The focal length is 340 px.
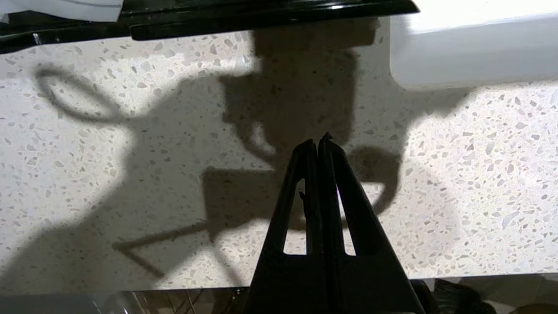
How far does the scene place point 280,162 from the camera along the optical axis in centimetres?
18.7

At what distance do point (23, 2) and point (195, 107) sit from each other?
0.251 ft

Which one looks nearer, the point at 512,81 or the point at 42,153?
the point at 512,81

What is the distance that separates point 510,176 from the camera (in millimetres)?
180

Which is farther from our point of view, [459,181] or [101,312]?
[101,312]

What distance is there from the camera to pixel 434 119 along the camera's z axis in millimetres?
169

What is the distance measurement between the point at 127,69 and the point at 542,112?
20.8 centimetres

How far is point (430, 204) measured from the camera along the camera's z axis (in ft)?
0.629

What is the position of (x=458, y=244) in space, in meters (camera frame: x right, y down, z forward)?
(0.111, 0.054, 0.203)

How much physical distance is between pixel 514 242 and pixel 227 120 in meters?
0.187

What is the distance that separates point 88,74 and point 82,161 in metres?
0.053

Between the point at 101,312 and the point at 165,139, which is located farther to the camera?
the point at 101,312

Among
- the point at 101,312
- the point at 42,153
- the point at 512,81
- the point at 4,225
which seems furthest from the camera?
the point at 101,312

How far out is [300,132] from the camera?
0.582ft

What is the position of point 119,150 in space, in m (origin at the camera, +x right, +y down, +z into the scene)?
(-0.089, -0.004, 0.191)

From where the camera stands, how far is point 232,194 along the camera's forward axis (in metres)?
0.199

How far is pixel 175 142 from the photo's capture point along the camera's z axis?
186 mm

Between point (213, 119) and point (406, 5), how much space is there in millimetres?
109

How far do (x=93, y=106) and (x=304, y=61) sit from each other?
11.3cm

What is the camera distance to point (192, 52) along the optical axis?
0.538 ft

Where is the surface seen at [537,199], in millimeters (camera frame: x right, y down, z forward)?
(147, 24, 184)

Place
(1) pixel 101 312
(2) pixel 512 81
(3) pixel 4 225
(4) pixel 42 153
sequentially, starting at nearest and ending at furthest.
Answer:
(2) pixel 512 81, (4) pixel 42 153, (3) pixel 4 225, (1) pixel 101 312

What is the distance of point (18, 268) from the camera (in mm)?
244
